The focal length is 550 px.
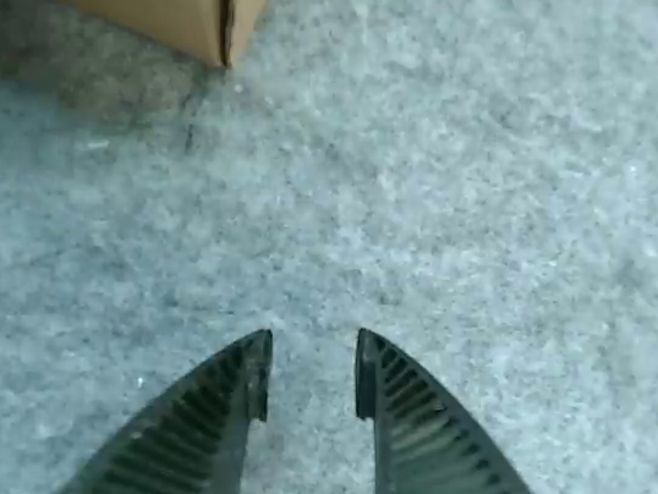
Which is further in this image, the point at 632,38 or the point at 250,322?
the point at 632,38

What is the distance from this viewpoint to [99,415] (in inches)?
4.92

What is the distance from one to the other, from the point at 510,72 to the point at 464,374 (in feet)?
0.27

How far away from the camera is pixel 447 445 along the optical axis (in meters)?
0.09

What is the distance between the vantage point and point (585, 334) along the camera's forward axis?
14.5 centimetres

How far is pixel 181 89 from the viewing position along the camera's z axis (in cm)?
13.5

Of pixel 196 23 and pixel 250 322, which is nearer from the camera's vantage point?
pixel 196 23

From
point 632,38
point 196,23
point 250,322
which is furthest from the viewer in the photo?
point 632,38

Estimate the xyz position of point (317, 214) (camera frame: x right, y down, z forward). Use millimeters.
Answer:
(-3, -8, 137)

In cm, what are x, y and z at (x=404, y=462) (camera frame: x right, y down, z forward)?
(1.2, 3.5, 8.9)

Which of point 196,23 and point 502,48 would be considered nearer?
point 196,23

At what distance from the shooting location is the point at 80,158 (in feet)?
0.43

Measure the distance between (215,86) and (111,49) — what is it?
26 millimetres

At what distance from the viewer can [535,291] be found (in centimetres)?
14.4

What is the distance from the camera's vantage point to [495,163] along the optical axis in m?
0.15

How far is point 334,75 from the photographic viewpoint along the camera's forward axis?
141 millimetres

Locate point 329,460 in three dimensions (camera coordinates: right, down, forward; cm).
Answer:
(0.0, 5.1, 13.2)

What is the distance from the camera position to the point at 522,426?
14.0 centimetres

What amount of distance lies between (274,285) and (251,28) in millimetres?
62

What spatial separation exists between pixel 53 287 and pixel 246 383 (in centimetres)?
5.5

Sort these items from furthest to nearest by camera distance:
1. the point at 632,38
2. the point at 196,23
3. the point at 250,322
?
the point at 632,38 > the point at 250,322 > the point at 196,23

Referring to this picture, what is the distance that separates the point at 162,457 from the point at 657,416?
12.8 centimetres

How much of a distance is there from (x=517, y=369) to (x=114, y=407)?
98mm
